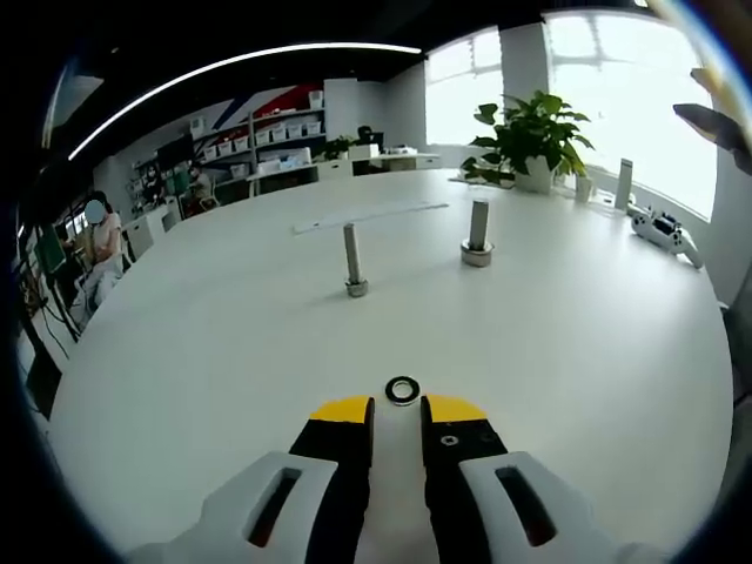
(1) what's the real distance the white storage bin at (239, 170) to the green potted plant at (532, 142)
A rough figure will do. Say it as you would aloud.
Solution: Five thousand one hundred forty-three millimetres
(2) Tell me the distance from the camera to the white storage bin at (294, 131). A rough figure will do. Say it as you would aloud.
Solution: Four thousand fifty-nine millimetres
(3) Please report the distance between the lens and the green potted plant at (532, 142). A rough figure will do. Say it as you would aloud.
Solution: Five hundred twenty-one millimetres
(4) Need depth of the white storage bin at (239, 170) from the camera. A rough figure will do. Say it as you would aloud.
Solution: Three thousand eight hundred forty-nine millimetres
